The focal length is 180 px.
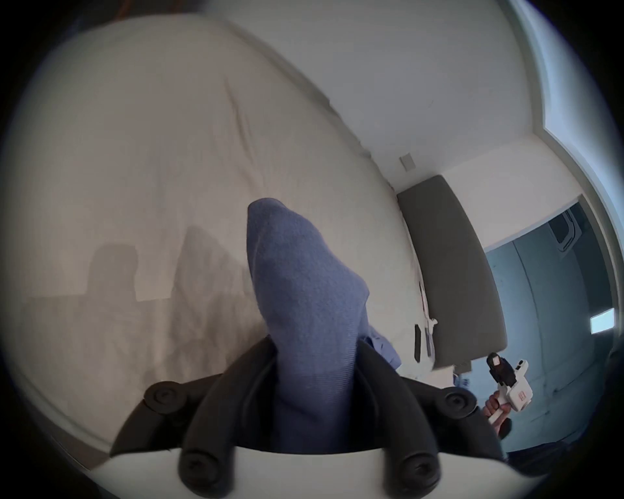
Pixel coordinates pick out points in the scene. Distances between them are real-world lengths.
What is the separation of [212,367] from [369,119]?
1.494 m

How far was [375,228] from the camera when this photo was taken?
2.384 ft

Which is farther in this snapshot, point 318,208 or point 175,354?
point 318,208

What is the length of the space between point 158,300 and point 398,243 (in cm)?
112.4

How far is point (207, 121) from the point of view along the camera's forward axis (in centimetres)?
23.0

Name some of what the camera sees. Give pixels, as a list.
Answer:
- shirt [297, 270]

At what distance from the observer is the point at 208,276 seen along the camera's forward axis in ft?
0.567

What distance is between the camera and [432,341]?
893 millimetres

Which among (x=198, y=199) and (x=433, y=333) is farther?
(x=433, y=333)

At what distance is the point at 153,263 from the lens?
13.1cm

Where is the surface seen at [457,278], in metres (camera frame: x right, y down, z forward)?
(0.945, 0.186, 0.951)

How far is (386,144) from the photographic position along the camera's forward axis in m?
1.231

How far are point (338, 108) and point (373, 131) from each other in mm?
321

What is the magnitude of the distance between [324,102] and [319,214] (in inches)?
42.72

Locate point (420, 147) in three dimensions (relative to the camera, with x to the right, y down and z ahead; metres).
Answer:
(0.896, -0.848, 1.212)

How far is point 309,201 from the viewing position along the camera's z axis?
39.2 cm

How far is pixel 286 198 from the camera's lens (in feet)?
1.083

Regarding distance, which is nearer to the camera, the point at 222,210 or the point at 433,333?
the point at 222,210
